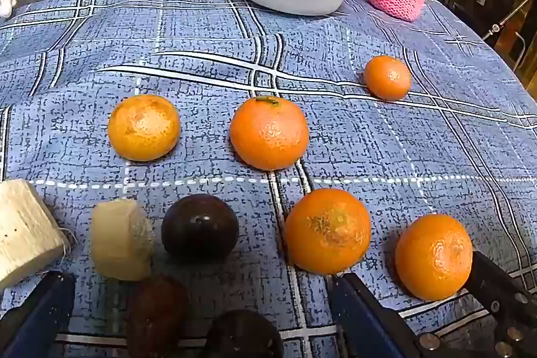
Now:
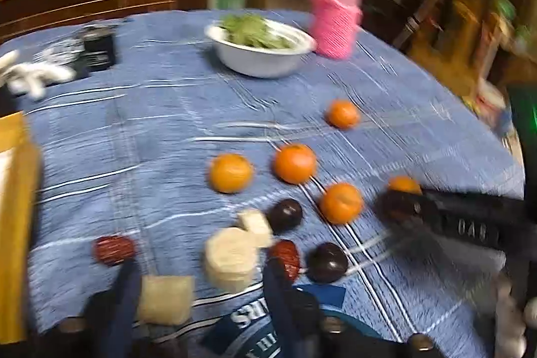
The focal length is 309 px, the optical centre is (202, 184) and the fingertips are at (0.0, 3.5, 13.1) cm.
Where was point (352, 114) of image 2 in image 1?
[403, 81]
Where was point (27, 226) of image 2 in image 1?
out of view
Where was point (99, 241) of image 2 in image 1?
out of view
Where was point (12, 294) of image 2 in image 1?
out of view
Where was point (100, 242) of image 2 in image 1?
out of view
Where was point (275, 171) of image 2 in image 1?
[231, 139]
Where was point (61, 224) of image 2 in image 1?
out of view
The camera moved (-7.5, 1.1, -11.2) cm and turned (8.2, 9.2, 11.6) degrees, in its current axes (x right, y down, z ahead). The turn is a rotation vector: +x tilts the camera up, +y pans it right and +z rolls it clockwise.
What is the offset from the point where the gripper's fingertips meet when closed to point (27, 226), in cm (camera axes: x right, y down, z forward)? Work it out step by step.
Same point in image 1: out of view, so can't triangulate
Depth by eye ≈ 18.2 cm
Right of the camera ≈ -11.8 cm
Down from the camera ≈ 2.8 cm
From the fingertips = (right, down, depth) − fingertips = (-11.8, 2.8, 18.2) − (0.0, 3.5, 13.1) = (-11.8, -0.7, 5.1) cm
If I closed now, would that point be between the fingertips? no
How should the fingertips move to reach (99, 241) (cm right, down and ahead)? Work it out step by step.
Same point in image 1: out of view, so can't triangulate
Depth by eye ≈ 20.0 cm
Right of the camera ≈ -7.0 cm
Down from the camera ≈ 3.9 cm
From the fingertips = (right, down, depth) − fingertips = (-7.0, 3.9, 20.0) − (0.0, 3.5, 13.1) = (-7.0, 0.4, 6.9) cm
If I closed now, would that point be between the fingertips? no
